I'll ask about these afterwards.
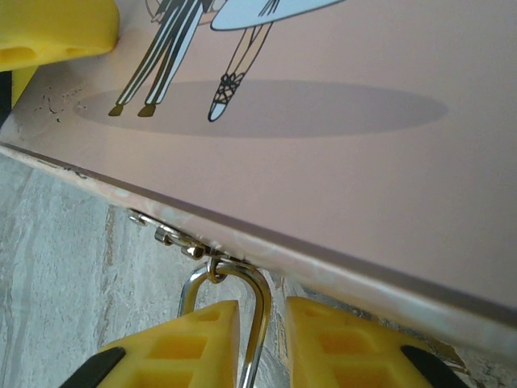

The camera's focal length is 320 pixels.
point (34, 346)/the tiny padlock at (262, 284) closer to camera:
tiny padlock at (262, 284)
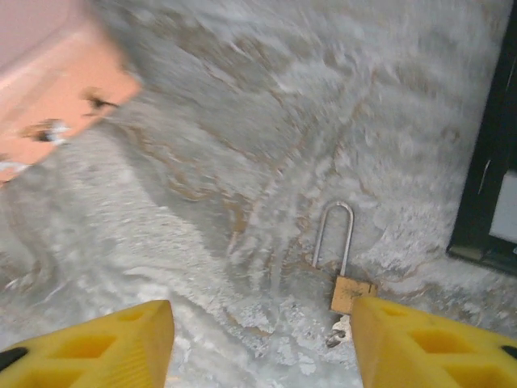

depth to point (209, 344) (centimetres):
23.1
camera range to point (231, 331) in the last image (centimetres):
23.2
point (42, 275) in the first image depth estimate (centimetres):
23.9
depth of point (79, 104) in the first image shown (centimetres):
10.2
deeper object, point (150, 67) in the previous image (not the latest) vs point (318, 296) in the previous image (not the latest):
point (318, 296) in the previous image (not the latest)
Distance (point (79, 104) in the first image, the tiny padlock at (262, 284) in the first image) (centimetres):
8.2
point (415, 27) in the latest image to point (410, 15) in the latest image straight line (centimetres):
1.1
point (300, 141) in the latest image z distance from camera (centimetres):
24.7
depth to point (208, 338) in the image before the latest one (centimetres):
6.9
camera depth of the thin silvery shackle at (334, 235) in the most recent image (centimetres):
23.8
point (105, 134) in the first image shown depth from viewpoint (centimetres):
8.4
